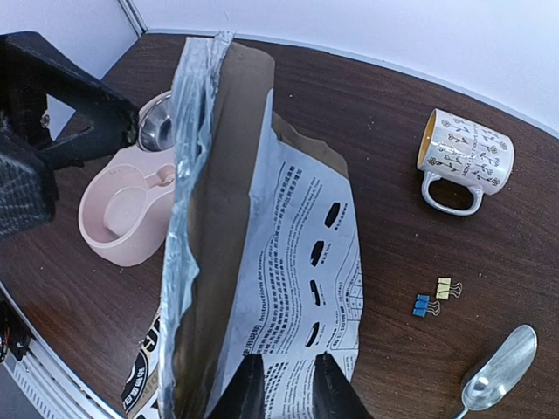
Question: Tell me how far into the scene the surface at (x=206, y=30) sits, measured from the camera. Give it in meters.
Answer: Approx. 0.604 m

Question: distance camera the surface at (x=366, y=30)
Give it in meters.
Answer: Approx. 0.459 m

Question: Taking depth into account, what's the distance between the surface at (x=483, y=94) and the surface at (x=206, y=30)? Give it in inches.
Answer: Approx. 24.4 in

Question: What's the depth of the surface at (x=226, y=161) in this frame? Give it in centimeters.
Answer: Approx. 10.3 cm

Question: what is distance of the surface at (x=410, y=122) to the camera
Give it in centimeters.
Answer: Approx. 42.8 cm

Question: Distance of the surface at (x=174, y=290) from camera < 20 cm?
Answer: Yes

